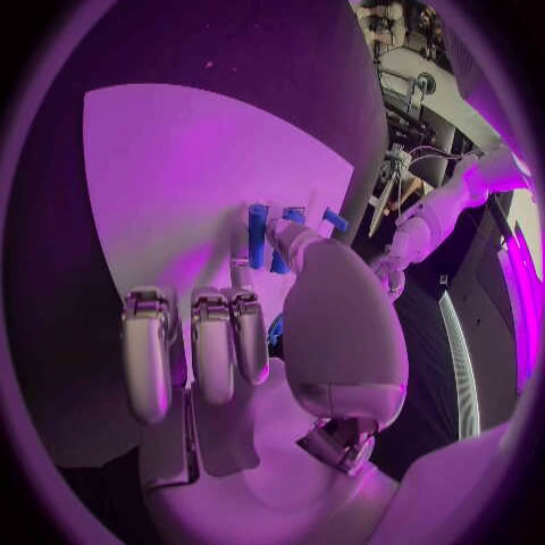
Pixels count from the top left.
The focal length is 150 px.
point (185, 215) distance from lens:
9.7 centimeters
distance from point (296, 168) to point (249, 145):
7.0 centimeters
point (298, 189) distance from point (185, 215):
13.3 centimeters
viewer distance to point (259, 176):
12.8 centimeters
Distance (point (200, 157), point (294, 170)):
10.7 centimeters
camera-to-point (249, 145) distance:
10.6 centimeters
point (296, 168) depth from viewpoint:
15.7 centimeters
